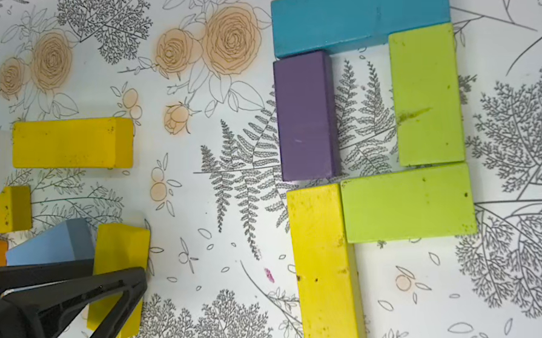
[request] Is pixel (29, 307) further away from the camera than pixel (4, 35)? Reply YES or NO.
[reply] NO
[request] the depth at pixel (46, 294) in centimeters? A rough figure will do.
[reply] 20
[request] depth of pixel (374, 61)
In centimeters, please. A rough figure will do.
[reply] 21
[request] Where along the depth axis is pixel (109, 63), counting from the camera in centimeters? A rough figure will do.
[reply] 28
